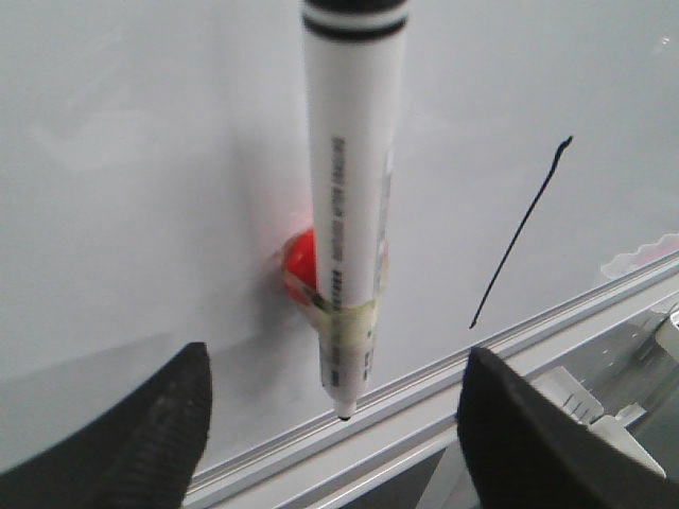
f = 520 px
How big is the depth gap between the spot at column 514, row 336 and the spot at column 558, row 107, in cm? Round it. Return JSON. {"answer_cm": 10}
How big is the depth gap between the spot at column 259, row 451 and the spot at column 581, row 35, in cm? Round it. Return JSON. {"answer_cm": 6}
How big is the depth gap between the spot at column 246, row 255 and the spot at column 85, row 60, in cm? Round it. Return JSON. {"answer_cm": 5}
